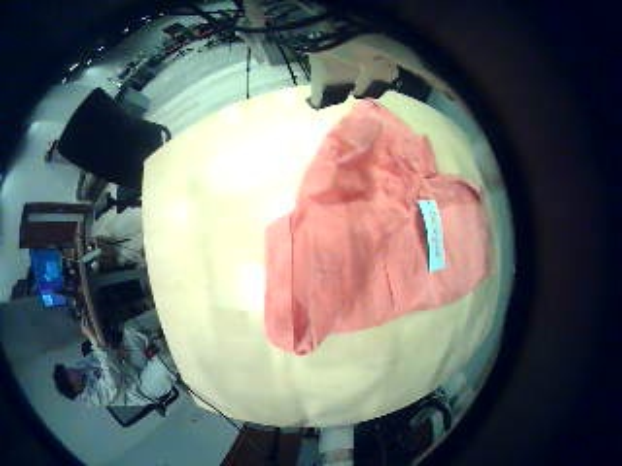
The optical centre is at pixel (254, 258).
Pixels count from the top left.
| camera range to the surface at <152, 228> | 28.7 centimetres |
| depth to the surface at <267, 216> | 20.3 centimetres |
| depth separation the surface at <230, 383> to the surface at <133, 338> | 47.9 centimetres |
